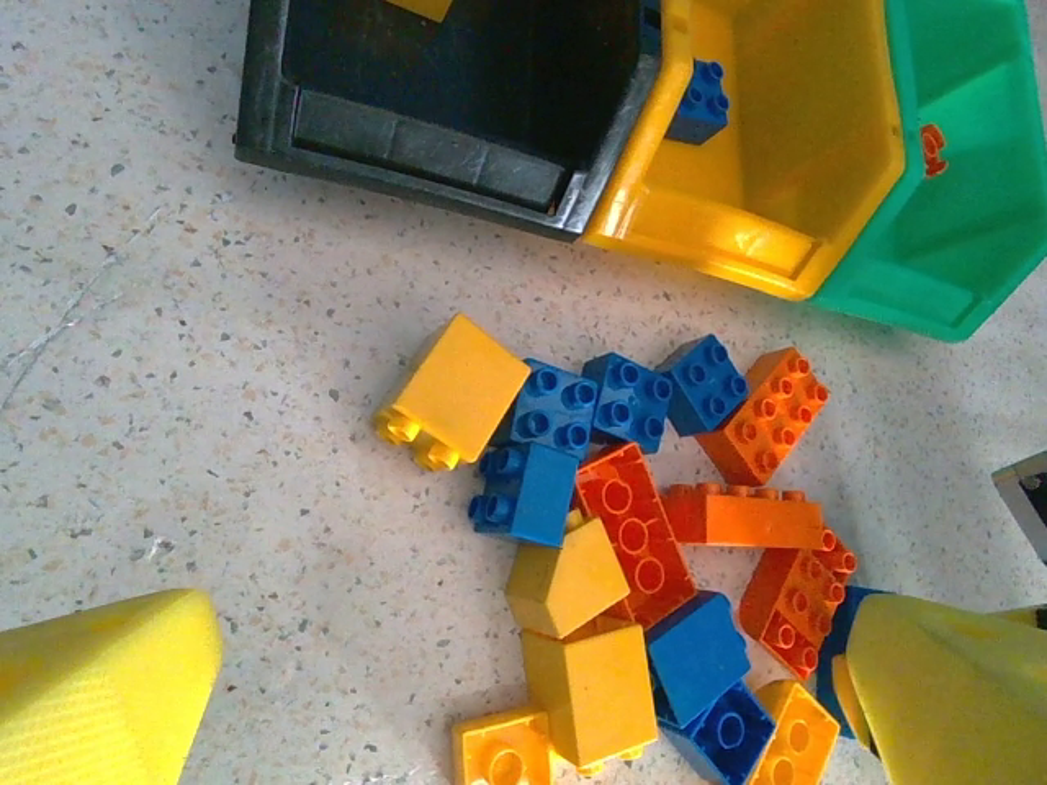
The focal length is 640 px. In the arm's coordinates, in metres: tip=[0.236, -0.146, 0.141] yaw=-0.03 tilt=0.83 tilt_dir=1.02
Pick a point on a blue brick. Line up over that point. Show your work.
Blue brick: at (633, 393)
Spot straight below the gripper: (339, 574)
Gap right in the image ≈ 0.104 m
Gap up in the image ≈ 0.068 m
Image right, in the arm's axes = (cos(yaw), sin(yaw)) = (cos(-0.03), sin(-0.03)) = (1.000, -0.030)
Image up, in the arm's axes = (-sin(yaw), cos(yaw)) = (0.030, 1.000)
Move = gap right · image right + gap up · image up = 0.104 · (1.000, -0.030) + 0.068 · (0.030, 1.000) = (0.106, 0.065) m
Target = tip + move = (0.236, -0.146) + (0.106, 0.065) = (0.342, -0.081) m
Distance to move = √(0.106² + 0.065²) = 0.124 m
Lined up already (within 0.02 m)? 0.124 ≥ 0.02, so no
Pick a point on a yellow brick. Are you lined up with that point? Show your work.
Yellow brick: at (586, 677)
Spot straight below the gripper: (339, 574)
Gap right in the image ≈ 0.074 m
Gap up in the image ≈ -0.032 m
Image right, in the arm's axes = (cos(yaw), sin(yaw)) = (cos(-0.03), sin(-0.03)) = (1.000, -0.030)
Image up, in the arm's axes = (-sin(yaw), cos(yaw)) = (0.030, 1.000)
Move = gap right · image right + gap up · image up = 0.074 · (1.000, -0.030) + (-0.032) · (0.030, 1.000) = (0.073, -0.034) m
Target = tip + move = (0.236, -0.146) + (0.073, -0.034) = (0.309, -0.180) m
Distance to move = √(0.073² + (-0.034)²) = 0.081 m
Lined up (within 0.02 m)? 0.081 ≥ 0.02, so no
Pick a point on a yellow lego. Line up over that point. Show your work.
Yellow lego: at (463, 385)
Spot straight below the gripper: (339, 574)
Gap right in the image ≈ 0.028 m
Gap up in the image ≈ 0.060 m
Image right, in the arm's axes = (cos(yaw), sin(yaw)) = (cos(-0.03), sin(-0.03)) = (1.000, -0.030)
Image up, in the arm's axes = (-sin(yaw), cos(yaw)) = (0.030, 1.000)
Move = gap right · image right + gap up · image up = 0.028 · (1.000, -0.030) + 0.060 · (0.030, 1.000) = (0.030, 0.059) m
Target = tip + move = (0.236, -0.146) + (0.030, 0.059) = (0.266, -0.087) m
Distance to move = √(0.030² + 0.059²) = 0.066 m
Lined up already (within 0.02 m)? 0.066 ≥ 0.02, so no
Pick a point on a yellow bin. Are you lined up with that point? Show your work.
Yellow bin: at (802, 167)
Spot straight below the gripper: (339, 574)
Gap right in the image ≈ 0.187 m
Gap up in the image ≈ 0.179 m
Image right, in the arm's axes = (cos(yaw), sin(yaw)) = (cos(-0.03), sin(-0.03)) = (1.000, -0.030)
Image up, in the arm's axes = (-sin(yaw), cos(yaw)) = (0.030, 1.000)
Move = gap right · image right + gap up · image up = 0.187 · (1.000, -0.030) + 0.179 · (0.030, 1.000) = (0.192, 0.173) m
Target = tip + move = (0.236, -0.146) + (0.192, 0.173) = (0.428, 0.027) m
Distance to move = √(0.192² + 0.173²) = 0.258 m
Lined up (within 0.02 m)? 0.258 ≥ 0.02, so no
